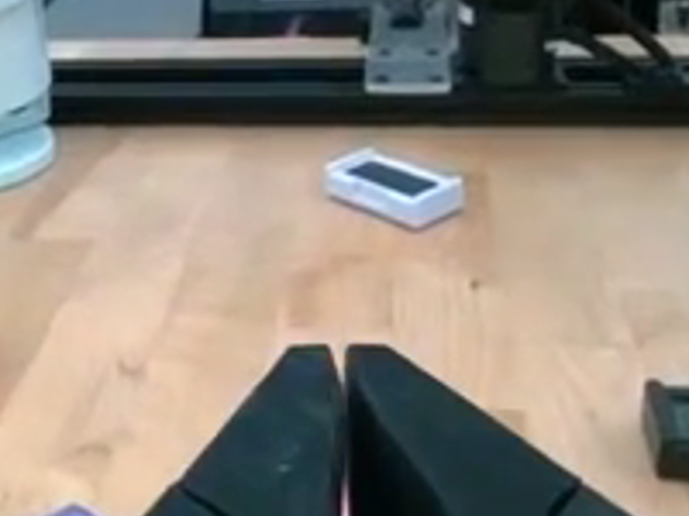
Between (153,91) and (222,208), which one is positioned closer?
(222,208)

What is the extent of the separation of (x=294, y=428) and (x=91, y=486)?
0.300m

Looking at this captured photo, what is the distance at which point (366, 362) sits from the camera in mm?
102

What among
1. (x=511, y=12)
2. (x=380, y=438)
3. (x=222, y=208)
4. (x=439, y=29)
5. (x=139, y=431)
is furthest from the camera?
(x=439, y=29)

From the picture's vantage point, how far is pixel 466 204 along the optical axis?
55.8 cm

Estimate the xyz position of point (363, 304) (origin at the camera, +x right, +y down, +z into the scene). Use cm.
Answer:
(0.7, 1.9, 47.3)

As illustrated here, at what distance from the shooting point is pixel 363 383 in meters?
0.095

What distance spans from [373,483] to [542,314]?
38.3cm

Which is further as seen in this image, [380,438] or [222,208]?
[222,208]

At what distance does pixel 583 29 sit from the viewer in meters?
0.699

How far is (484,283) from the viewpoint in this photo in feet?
1.600

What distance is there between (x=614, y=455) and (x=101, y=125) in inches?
15.22

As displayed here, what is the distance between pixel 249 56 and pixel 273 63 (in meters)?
0.028

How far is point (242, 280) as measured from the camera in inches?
19.36

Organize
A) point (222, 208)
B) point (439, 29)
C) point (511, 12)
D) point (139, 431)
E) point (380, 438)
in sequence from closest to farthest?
point (380, 438), point (139, 431), point (222, 208), point (511, 12), point (439, 29)

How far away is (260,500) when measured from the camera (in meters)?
0.073

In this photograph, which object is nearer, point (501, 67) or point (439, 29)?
point (501, 67)

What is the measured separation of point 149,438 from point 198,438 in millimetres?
17

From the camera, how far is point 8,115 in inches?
23.23

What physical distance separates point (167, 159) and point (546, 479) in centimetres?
55.1

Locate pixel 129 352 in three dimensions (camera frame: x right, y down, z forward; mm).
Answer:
(-86, 37, 440)

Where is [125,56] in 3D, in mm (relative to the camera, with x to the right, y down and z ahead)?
(-148, -136, 736)

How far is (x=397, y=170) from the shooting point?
22.29 inches
